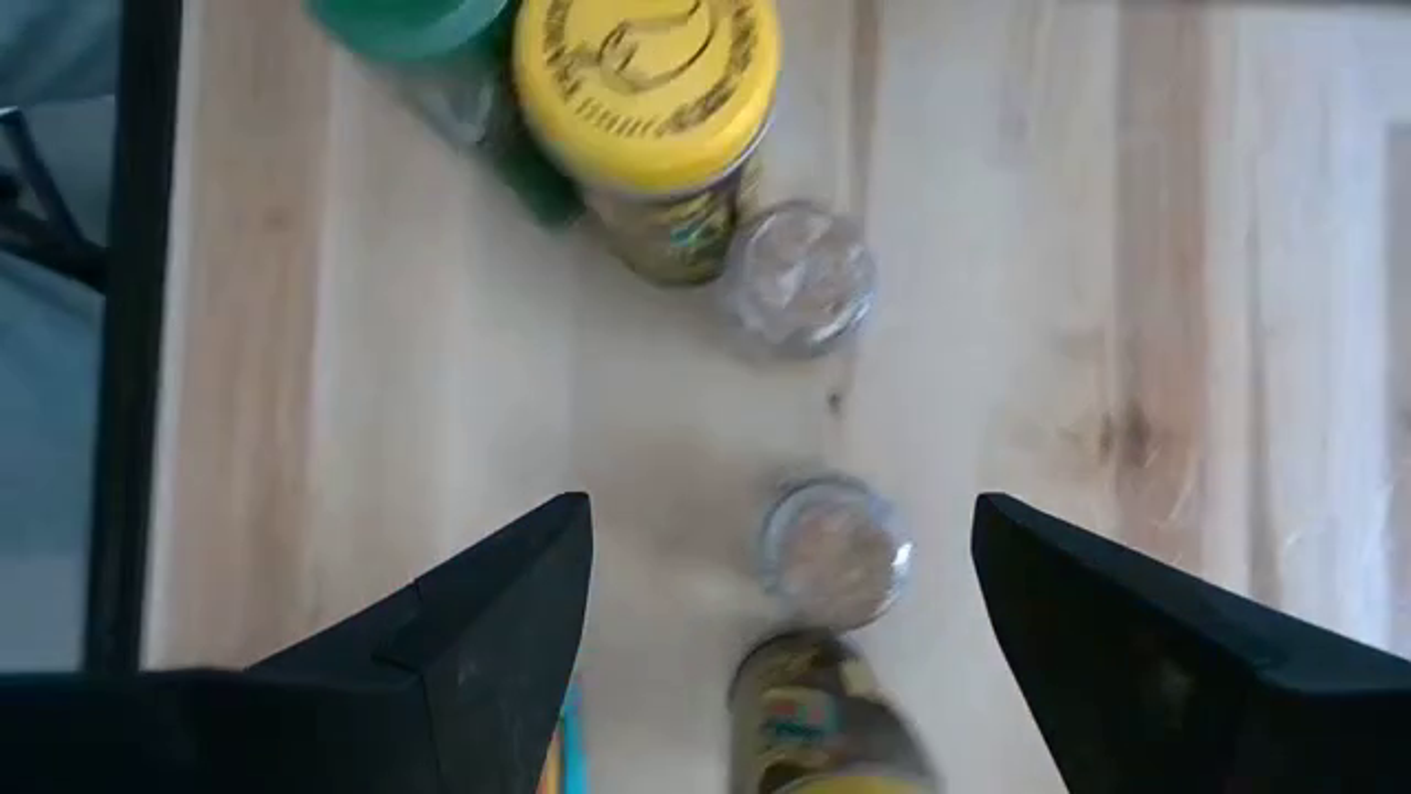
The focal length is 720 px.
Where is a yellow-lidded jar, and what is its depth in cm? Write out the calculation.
Location: (644, 73)
Opposite edges: (543, 142), (757, 142)
Size in pixels = 757 - 543 = 214 px
Actual size ≈ 4.0 cm
Distance = focal length · actual size / size in pixels = 720 · 4.0 / 214 = 13.5 cm
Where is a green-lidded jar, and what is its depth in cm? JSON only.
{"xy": [433, 43], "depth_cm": 13.2}
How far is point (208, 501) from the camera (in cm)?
23.9
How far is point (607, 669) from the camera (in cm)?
23.5
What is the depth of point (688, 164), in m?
0.131
